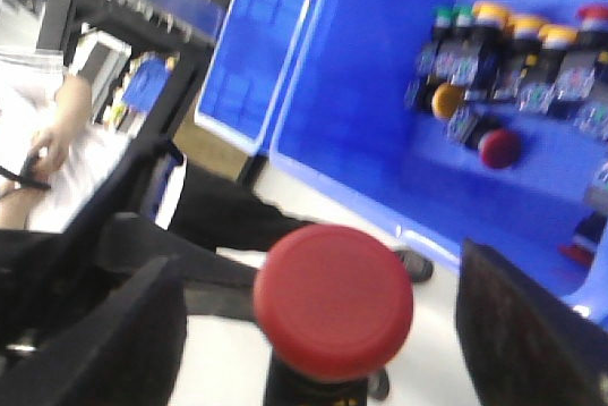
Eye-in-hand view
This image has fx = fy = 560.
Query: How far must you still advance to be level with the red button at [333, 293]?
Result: 1.3 cm
